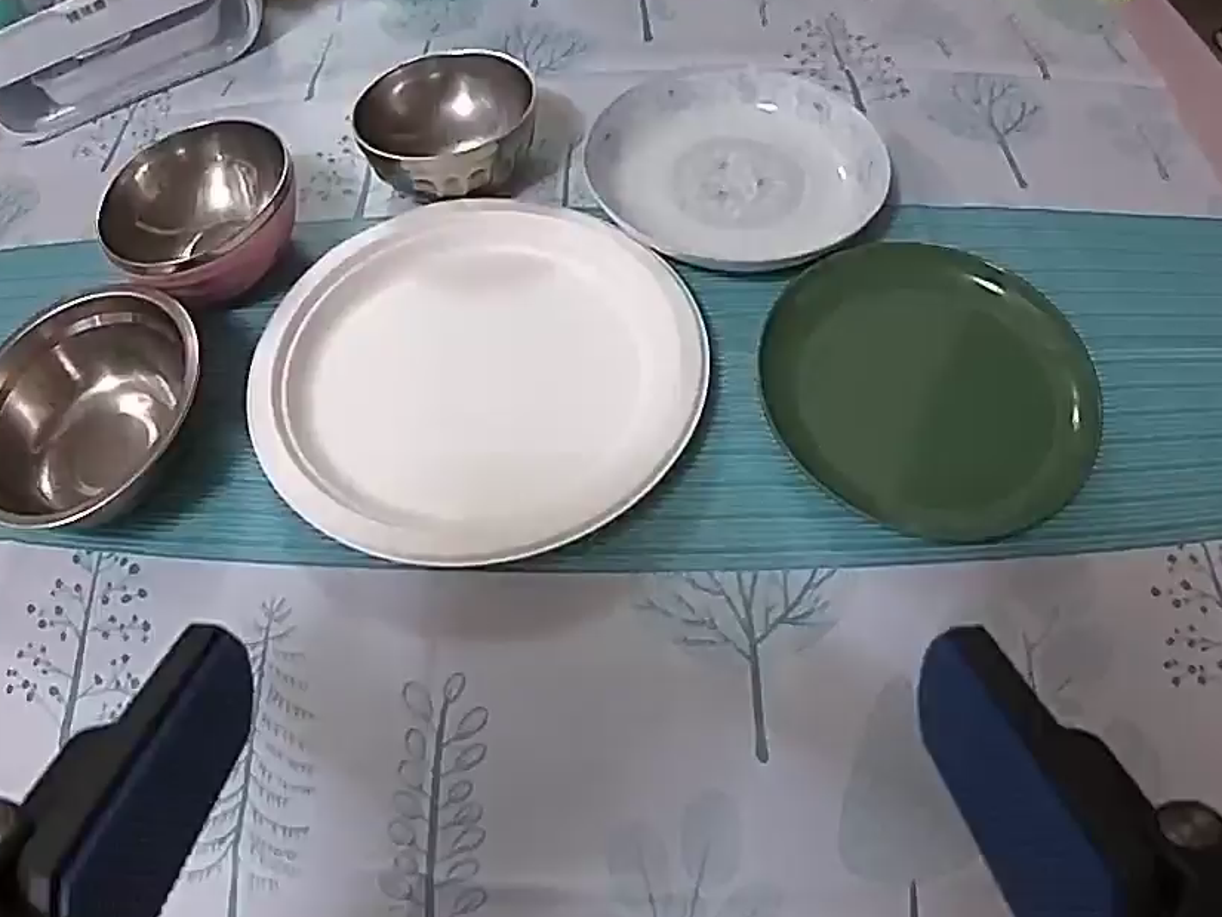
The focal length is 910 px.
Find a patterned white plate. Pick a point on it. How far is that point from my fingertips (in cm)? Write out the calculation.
Where the fingertips would meet: pixel (593, 632), depth ~ 12.9 cm
Patterned white plate: pixel (739, 188), depth ~ 51.9 cm
Ahead = object depth - fingertip depth = 51.9 - 12.9 = 39.0 cm
Right of the fingertips ~ 8.9 cm
Down from the fingertips ~ -15.0 cm
Straight-line distance = sqrt(ahead**2 + right**2 + down**2) = sqrt(39.0**2 + 8.9**2 + (-15.0)**2) = 42.7 cm
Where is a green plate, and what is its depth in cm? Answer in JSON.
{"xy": [932, 388], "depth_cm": 42.4}
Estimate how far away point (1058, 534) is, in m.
0.378
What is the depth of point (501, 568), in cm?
39.3
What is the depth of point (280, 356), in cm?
44.6
